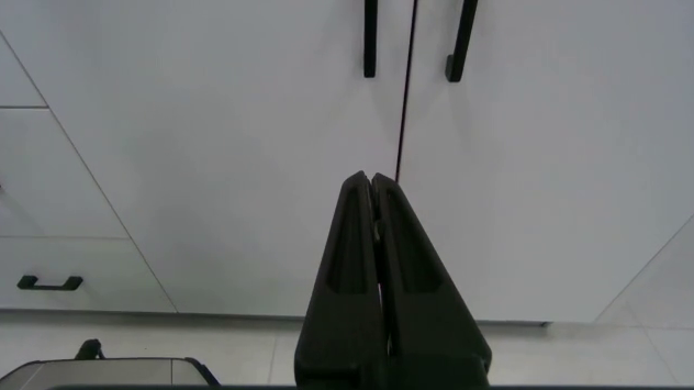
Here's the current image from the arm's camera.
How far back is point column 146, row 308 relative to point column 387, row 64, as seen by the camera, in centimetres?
31.9
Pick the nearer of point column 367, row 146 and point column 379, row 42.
point column 379, row 42
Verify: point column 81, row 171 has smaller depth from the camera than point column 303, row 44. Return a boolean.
false
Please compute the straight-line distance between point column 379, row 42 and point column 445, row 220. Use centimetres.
23.6
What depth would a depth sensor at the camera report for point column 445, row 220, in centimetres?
45.1
